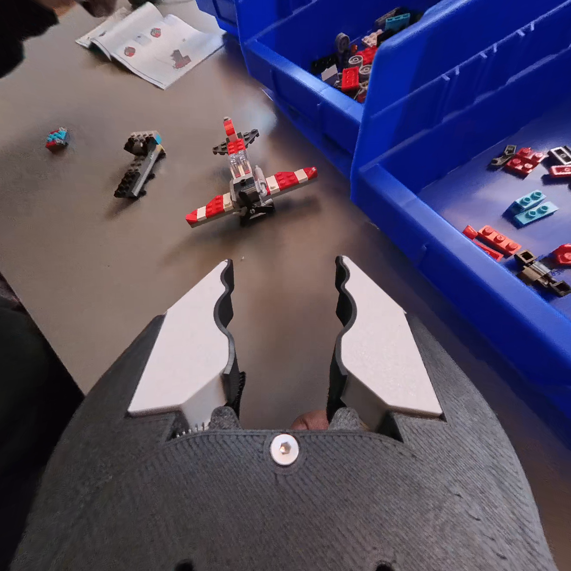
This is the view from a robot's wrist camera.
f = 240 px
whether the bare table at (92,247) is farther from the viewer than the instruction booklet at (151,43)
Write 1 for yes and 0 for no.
0
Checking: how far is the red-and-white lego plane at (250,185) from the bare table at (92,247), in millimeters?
Roughly 188 millimeters.
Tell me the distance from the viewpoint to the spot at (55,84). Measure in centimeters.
Roughly 43.4 centimeters.
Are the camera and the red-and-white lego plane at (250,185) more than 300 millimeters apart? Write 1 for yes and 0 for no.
0
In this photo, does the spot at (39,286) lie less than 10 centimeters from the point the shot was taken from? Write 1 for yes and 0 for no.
0
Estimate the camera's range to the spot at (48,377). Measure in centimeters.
Roughly 20.0 centimeters.
